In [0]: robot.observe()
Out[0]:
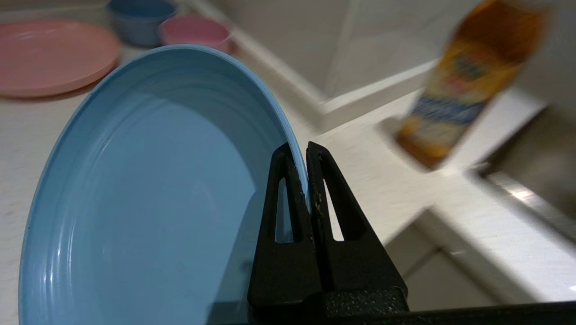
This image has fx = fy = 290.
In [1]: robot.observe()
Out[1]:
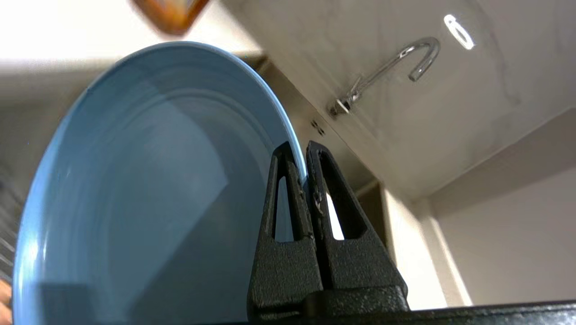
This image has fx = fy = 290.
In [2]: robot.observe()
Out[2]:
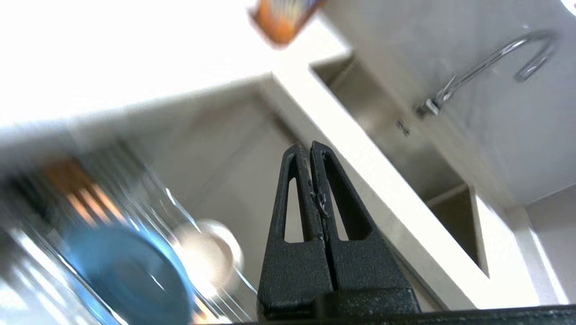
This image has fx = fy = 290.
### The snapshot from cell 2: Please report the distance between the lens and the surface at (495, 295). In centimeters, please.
48.1 cm

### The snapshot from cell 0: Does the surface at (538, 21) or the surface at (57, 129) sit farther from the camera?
the surface at (57, 129)

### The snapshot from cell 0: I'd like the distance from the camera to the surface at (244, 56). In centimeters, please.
50.5 cm

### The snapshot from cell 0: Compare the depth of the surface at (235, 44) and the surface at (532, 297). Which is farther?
the surface at (235, 44)

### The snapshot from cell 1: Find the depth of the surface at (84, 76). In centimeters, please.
31.1 cm

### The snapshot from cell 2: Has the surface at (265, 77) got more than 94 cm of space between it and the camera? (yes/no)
no

